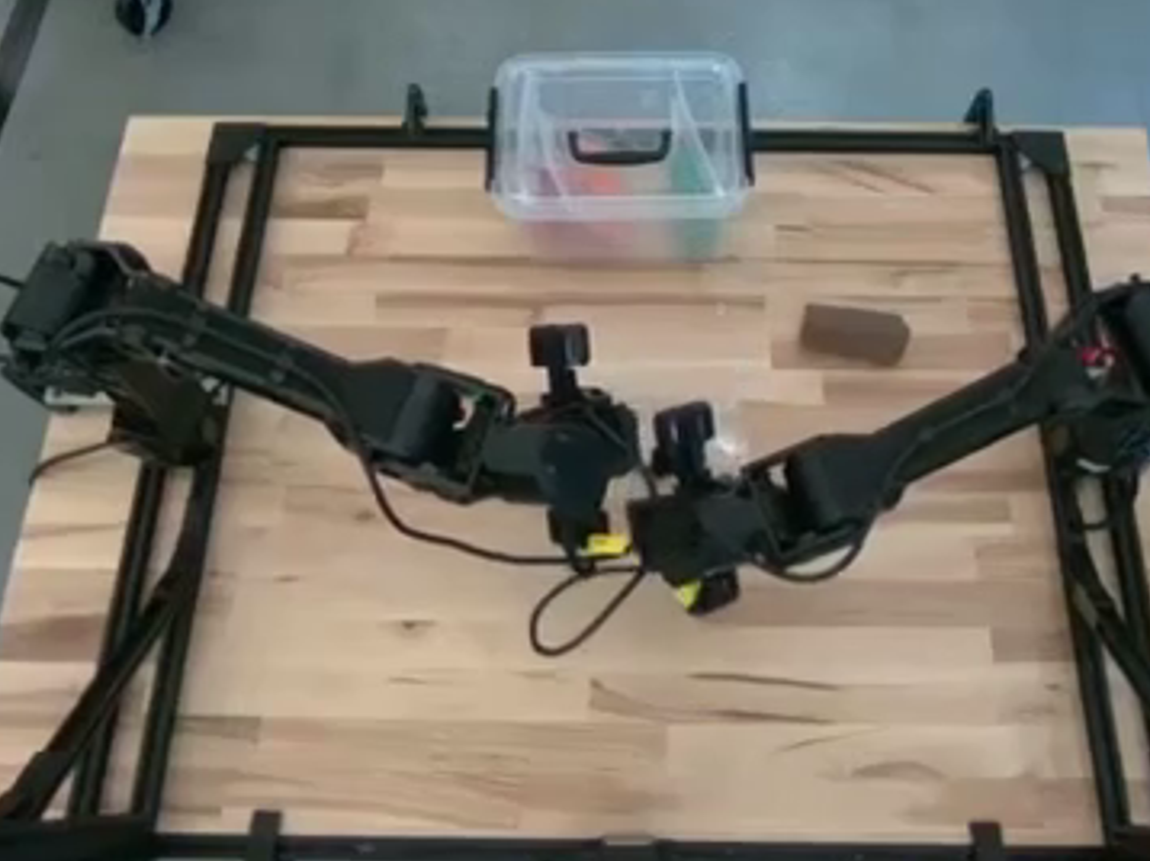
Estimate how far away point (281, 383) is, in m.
0.672
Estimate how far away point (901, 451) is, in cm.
73.2
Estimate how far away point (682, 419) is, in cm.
88.5
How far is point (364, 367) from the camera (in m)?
0.693
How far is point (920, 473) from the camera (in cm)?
72.3
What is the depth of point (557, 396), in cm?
82.8
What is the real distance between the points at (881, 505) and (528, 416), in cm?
27.1
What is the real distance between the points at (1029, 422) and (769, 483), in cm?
19.8
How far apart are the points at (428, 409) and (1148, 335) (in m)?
0.489
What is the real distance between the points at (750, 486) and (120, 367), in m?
0.493
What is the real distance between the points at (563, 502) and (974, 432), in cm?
28.5
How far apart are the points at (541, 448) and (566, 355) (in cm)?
14.2
